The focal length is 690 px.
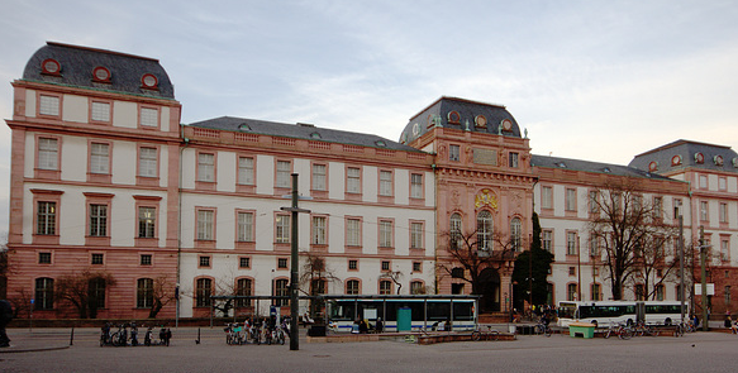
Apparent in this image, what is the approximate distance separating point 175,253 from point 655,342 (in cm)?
3464

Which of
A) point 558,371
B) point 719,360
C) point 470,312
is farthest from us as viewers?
point 470,312

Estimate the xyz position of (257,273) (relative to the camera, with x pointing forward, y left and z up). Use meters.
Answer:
(56.60, 9.12, -7.15)

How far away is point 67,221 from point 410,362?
35.1 meters

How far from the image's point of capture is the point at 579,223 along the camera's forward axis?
72.6m

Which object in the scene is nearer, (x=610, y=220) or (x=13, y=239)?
(x=13, y=239)

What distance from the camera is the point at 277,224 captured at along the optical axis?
58118 millimetres

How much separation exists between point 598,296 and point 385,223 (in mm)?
25583

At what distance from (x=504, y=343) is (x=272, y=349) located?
12811 millimetres

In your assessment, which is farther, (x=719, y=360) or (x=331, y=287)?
(x=331, y=287)

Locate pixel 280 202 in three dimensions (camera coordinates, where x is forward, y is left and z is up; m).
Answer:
(58.15, 7.45, -1.39)

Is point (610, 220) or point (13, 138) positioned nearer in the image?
point (13, 138)

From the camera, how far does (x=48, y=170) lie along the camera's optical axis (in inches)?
1981

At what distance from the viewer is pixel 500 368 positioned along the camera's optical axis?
22.2m

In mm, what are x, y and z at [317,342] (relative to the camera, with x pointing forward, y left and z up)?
(35399, 2659, -7986)

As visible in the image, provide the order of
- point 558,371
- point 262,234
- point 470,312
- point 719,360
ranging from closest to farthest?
point 558,371
point 719,360
point 470,312
point 262,234

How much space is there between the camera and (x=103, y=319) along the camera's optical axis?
49558mm

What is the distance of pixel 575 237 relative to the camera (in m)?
72.0

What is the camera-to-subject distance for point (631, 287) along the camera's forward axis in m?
73.5

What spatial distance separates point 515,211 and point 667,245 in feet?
67.1

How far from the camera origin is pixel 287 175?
59056 millimetres

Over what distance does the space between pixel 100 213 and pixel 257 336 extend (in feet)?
73.8

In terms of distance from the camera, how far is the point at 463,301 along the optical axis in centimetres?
4710
